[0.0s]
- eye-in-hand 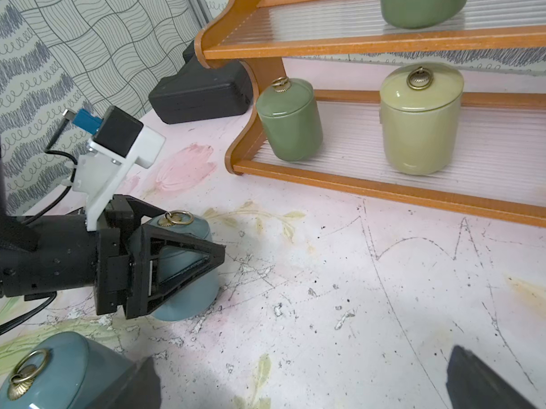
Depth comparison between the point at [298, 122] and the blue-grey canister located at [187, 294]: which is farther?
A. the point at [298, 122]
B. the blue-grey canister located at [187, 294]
A
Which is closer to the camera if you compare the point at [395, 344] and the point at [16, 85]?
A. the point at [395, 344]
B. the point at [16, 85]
A
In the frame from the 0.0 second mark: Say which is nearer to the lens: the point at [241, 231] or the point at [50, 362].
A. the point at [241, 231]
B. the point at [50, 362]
B
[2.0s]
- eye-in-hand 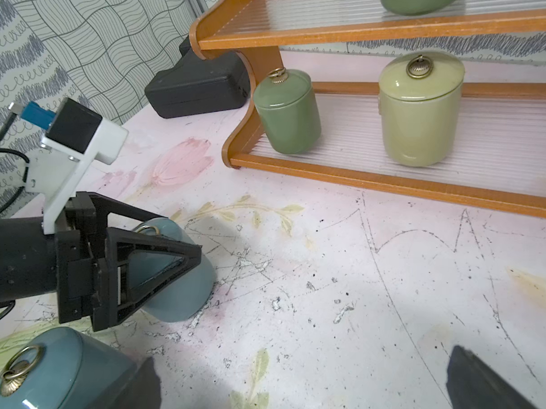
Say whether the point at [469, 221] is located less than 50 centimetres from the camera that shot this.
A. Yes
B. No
A
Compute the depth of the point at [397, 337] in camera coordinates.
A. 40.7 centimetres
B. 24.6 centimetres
B
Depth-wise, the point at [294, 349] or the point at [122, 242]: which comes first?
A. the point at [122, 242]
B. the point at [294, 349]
A
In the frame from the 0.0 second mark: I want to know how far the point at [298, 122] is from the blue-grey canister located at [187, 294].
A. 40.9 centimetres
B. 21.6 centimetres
B
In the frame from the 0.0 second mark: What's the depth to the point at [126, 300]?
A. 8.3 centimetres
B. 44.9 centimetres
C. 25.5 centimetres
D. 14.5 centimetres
C
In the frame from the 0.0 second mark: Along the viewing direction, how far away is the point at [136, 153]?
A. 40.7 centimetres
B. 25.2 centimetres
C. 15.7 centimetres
B
